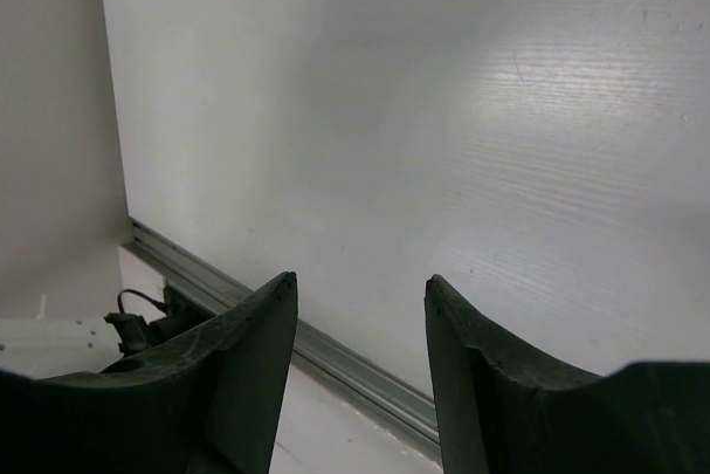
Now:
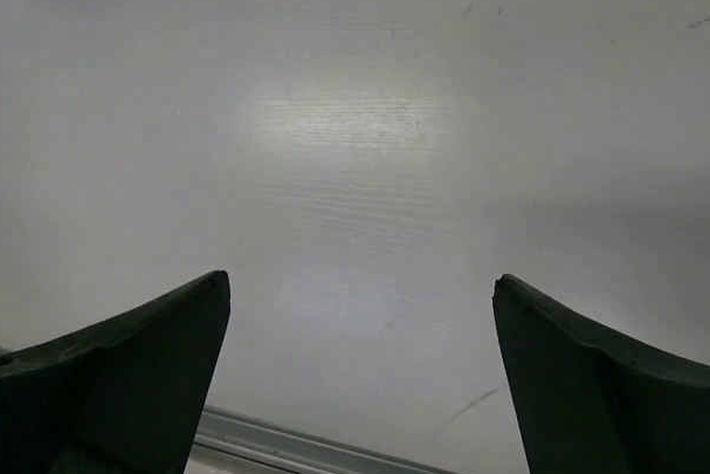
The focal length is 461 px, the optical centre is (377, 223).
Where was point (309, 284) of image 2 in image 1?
[504, 277]
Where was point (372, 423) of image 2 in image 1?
hidden
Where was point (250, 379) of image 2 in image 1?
[425, 355]
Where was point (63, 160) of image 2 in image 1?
[282, 116]
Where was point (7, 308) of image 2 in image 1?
[225, 238]
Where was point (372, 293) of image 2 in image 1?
[578, 302]
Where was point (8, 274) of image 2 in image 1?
[229, 210]
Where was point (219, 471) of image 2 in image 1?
[381, 428]
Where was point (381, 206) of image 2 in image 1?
[610, 208]
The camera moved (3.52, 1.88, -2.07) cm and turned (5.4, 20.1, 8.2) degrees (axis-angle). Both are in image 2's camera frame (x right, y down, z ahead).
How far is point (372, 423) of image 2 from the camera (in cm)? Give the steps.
In image 1: hidden, so can't triangulate
Estimated depth ≈ 38.2 cm
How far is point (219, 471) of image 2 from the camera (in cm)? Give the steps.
In image 1: (381, 428)
Lens distortion: small
With the camera's turn undone = (381, 428) rotated by (-5.4, -20.1, -8.2) degrees = (246, 504)
Parallax in y = 504 − 471 = 33 px
Pixels from centre = 504 − 223 = 281 px
Depth = (focal length × move down − pixels from centre × move ahead) / parallax = (461 × 1.88 − 281 × (-2.07)) / 33 = (866.68 − (-581.67)) / 33 = 1448.35 / 33 = 43.9 cm
